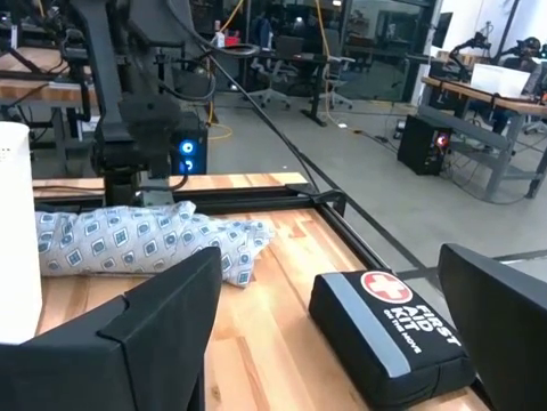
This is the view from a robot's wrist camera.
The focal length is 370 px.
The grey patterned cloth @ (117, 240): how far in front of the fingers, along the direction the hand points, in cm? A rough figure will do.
33 cm in the pointing direction.
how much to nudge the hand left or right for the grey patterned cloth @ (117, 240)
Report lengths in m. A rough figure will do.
0.25 m to the left to line up with the grey patterned cloth @ (117, 240).
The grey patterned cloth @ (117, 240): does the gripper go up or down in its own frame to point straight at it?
To aim directly at the grey patterned cloth @ (117, 240), the end effector must shift, in its own frame, down.
